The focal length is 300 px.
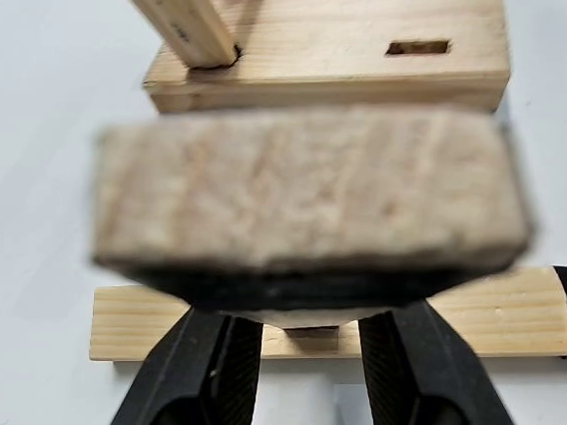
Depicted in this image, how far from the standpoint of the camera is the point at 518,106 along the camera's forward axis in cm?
18.4

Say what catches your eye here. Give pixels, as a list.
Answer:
- seat board [372,27]

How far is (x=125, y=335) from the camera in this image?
0.145 m

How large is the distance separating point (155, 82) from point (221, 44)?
5.4 cm

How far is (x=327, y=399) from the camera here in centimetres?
11.8

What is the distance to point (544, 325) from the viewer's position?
4.56 inches

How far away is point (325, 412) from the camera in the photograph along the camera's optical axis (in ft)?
0.381

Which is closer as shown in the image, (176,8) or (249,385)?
(249,385)

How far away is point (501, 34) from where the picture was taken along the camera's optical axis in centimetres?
18.6

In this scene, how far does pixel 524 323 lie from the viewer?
0.117 m

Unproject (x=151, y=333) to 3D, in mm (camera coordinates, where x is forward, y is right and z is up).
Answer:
(143, -63, -58)

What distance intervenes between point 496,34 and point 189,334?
236 mm

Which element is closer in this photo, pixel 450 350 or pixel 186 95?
pixel 450 350

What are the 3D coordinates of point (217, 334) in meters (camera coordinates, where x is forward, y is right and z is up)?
(0.062, -0.014, -0.026)

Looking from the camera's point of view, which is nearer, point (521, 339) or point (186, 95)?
point (521, 339)

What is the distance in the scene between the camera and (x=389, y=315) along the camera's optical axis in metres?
0.063

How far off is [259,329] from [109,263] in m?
0.051

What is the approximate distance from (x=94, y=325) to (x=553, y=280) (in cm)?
21.6
